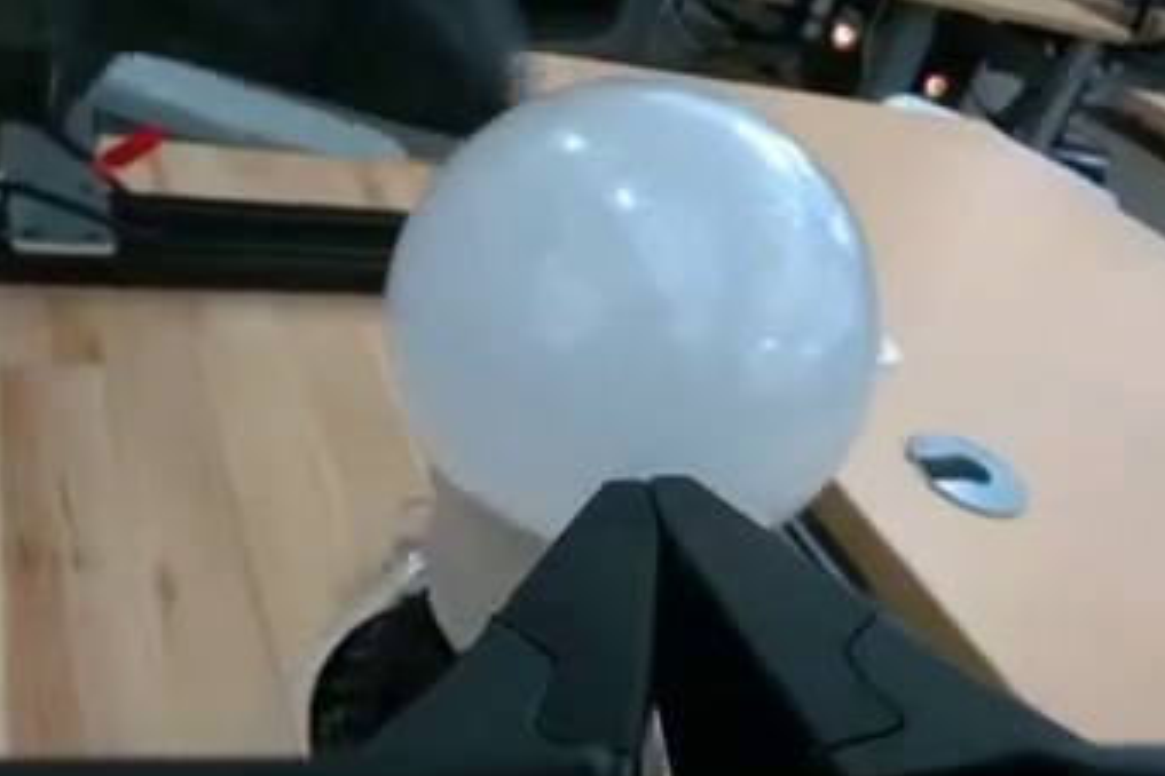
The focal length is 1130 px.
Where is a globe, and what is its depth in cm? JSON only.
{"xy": [634, 307], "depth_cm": 11.6}
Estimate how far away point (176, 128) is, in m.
0.749
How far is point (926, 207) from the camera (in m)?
1.071
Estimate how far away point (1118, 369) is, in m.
0.864
